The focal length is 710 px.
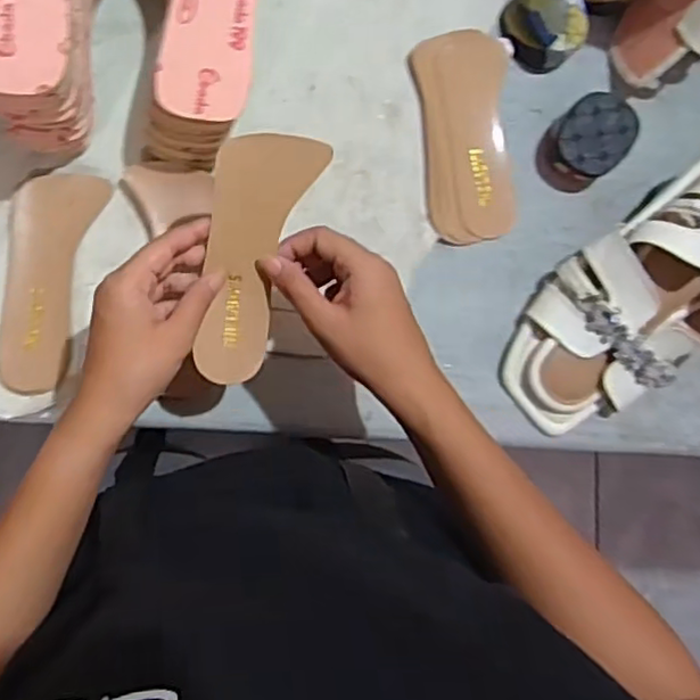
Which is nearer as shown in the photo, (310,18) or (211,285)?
(211,285)

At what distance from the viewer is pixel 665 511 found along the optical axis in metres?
1.42

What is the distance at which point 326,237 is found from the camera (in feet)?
1.37

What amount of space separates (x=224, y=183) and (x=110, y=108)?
0.16 m

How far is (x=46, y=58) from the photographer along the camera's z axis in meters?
0.35

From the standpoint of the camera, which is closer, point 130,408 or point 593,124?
point 130,408

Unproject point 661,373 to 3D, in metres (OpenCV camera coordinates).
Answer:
(0.205, 0.011, 0.537)

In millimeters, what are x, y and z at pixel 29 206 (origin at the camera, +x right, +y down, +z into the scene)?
(-226, -100, 467)

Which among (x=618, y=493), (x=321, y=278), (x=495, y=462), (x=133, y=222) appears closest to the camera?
(x=495, y=462)

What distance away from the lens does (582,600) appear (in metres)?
0.39

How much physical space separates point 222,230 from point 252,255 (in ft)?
0.08

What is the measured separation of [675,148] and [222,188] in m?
0.38

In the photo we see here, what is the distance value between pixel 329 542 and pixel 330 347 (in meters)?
0.12

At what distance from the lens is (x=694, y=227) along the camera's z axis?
1.714 feet

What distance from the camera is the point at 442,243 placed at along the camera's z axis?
0.55 m

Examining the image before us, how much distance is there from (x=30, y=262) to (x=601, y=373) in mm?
408

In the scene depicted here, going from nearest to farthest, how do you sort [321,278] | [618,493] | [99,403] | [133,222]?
[99,403]
[321,278]
[133,222]
[618,493]

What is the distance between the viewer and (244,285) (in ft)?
1.42

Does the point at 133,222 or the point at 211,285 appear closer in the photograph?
the point at 211,285

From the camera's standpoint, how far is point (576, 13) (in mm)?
537

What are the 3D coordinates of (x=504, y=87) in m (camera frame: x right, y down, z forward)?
(0.117, -0.204, 0.555)

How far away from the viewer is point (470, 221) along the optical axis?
55.2 cm

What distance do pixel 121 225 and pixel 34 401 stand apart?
0.455 feet
